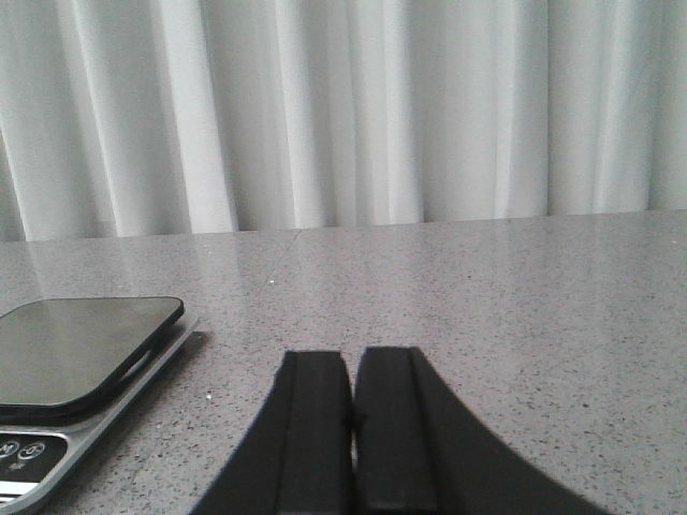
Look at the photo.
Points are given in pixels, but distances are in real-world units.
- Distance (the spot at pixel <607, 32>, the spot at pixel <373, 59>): 27.7 centimeters
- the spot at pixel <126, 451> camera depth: 29.4 centimeters
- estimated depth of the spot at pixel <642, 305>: 42.6 centimeters
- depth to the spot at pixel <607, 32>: 62.9 centimeters
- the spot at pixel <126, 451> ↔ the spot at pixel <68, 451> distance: 3.6 centimeters
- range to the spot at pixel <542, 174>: 68.6 centimeters
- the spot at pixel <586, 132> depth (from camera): 67.0 centimeters
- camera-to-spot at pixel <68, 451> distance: 26.4 centimeters
